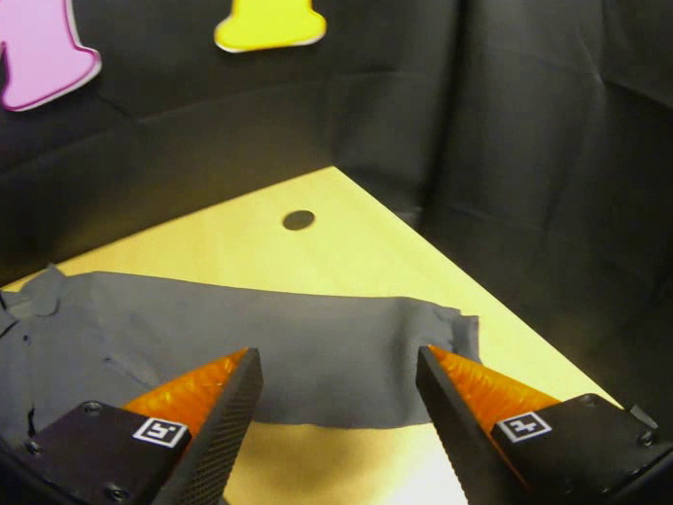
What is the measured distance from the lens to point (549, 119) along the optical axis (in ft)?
1.395

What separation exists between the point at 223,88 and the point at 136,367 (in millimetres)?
439

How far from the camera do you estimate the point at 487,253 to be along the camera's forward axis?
0.634m

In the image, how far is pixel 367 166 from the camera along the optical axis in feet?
2.118

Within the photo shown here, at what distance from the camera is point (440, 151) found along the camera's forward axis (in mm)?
621

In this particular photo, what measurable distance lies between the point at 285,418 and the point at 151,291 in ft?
0.907

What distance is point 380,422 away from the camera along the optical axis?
24.3 cm

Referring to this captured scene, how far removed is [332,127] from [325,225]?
8.88 inches

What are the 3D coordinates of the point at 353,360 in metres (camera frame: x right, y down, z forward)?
(0.017, 0.125, 0.300)

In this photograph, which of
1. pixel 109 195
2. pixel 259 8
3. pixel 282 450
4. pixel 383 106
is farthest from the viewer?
pixel 383 106

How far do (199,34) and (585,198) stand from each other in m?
0.703

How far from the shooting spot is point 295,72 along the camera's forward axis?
1.346 feet

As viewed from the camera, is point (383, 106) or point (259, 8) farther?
point (383, 106)

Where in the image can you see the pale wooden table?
(334, 252)

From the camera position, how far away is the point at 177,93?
1.131 ft

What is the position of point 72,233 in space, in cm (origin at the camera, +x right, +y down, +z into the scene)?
(-47.8, -2.3, 41.6)

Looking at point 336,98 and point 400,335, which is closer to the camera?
point 400,335

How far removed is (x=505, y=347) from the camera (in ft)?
0.925
